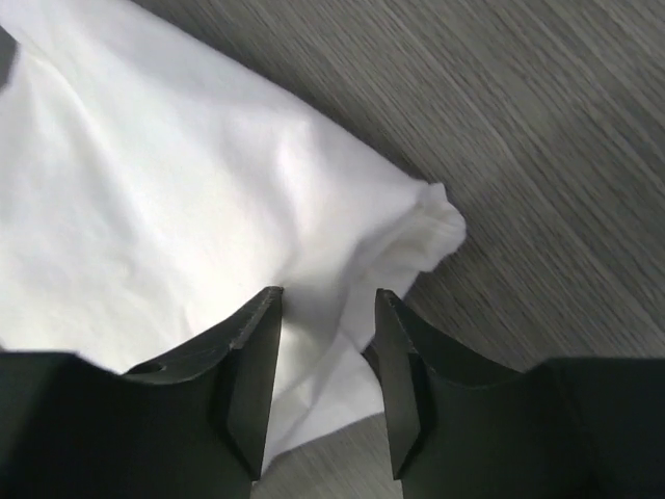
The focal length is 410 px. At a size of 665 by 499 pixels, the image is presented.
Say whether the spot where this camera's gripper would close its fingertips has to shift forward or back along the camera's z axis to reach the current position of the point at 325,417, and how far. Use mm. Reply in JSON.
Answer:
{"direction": "forward", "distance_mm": 39}

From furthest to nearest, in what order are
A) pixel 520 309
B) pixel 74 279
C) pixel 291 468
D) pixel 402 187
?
pixel 291 468, pixel 74 279, pixel 520 309, pixel 402 187

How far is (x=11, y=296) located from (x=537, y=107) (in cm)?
24.2

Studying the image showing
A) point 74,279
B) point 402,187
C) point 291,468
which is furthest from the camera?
point 291,468

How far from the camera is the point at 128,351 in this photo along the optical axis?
0.182 m

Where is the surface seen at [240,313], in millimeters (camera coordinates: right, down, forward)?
(-26, 18, 114)

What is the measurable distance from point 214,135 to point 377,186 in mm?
69

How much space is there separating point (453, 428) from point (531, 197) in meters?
0.131

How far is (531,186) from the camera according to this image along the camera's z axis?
16.2 centimetres

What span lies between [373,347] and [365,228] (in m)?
0.065

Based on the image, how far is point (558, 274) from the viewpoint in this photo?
162mm

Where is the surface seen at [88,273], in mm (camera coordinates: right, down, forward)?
(-114, 12, 188)

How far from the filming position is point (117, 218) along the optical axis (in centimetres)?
18.7

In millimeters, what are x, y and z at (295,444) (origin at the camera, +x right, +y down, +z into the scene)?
(-18, 93, 194)

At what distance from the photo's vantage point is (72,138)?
18.8 cm

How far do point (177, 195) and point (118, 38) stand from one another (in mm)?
68

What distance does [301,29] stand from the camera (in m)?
0.189

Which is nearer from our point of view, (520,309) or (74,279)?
(520,309)

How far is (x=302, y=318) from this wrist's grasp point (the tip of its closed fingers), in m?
0.014

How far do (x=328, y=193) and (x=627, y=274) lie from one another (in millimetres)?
118

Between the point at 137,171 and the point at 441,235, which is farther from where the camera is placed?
the point at 137,171

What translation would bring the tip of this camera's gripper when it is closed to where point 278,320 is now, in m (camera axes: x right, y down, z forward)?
(-0.016, 0.006, -0.011)

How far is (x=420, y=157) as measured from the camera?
0.176 meters

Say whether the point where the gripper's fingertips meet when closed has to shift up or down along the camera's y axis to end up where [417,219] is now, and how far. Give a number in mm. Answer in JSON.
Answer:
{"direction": "up", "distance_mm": 29}

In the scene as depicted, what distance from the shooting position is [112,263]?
188 mm

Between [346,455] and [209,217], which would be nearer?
[209,217]

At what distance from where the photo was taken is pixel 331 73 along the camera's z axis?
0.610ft
